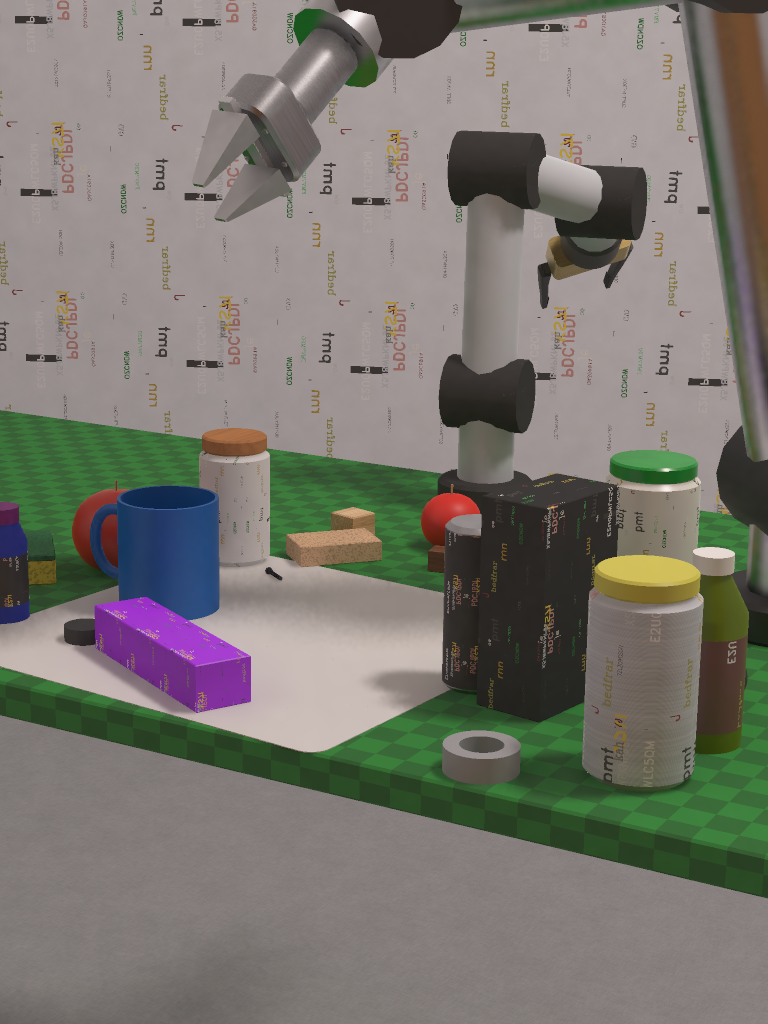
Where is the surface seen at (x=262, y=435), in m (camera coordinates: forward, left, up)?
(1.858, 0.115, 0.073)

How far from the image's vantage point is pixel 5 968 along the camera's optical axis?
305.6 cm

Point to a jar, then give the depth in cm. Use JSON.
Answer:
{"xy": [657, 503], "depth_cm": 178.5}

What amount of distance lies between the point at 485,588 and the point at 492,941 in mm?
1803

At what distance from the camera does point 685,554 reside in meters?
1.81

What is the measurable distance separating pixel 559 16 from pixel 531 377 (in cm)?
56.4

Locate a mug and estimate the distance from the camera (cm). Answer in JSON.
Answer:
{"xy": [165, 547], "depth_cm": 168.1}

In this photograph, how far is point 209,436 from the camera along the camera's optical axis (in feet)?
6.07

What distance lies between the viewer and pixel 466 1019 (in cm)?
292.2

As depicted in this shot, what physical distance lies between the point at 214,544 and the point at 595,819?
1.736 ft

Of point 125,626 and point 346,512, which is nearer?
point 125,626

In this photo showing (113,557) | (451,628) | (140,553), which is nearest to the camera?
(451,628)

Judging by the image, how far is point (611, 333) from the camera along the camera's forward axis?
162.57 inches

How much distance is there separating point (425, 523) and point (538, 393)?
90.32 inches

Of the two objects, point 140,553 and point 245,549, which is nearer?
point 140,553

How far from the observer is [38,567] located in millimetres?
1794

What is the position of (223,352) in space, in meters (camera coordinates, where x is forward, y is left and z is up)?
(4.244, 0.348, 0.345)

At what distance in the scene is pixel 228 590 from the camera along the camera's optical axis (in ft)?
5.88

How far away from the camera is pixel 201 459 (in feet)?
6.08
